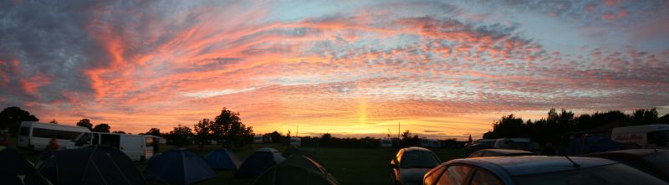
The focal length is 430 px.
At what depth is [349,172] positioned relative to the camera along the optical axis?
22.0m

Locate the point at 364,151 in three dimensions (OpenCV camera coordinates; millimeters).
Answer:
(3785, 7570, 54969)

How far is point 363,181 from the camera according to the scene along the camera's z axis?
17844 millimetres

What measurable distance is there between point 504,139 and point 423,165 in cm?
3095

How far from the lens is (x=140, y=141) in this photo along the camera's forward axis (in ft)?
90.5

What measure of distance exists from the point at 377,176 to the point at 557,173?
1591cm

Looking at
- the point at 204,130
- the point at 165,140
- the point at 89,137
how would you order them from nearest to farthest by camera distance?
the point at 89,137 → the point at 204,130 → the point at 165,140

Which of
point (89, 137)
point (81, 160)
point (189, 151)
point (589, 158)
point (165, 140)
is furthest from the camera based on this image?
point (165, 140)

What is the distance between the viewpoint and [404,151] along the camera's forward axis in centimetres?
1366

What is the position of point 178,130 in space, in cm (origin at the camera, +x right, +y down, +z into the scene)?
(-1960, 473, 5419)

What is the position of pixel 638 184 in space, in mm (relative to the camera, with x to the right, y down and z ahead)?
(2897, 877, 4109)

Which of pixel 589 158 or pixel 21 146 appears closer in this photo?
pixel 589 158

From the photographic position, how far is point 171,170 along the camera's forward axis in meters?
16.0

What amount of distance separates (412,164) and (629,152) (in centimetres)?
625

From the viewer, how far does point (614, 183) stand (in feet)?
13.4

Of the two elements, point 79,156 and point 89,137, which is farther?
point 89,137

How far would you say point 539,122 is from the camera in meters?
75.6

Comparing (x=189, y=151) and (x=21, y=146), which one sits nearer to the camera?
(x=189, y=151)

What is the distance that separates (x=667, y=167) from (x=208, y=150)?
52.3m

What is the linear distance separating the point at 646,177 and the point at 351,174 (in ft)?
56.4

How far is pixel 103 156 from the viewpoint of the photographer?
40.3 ft

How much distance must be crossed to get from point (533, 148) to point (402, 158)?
103 feet

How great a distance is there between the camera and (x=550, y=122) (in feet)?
240
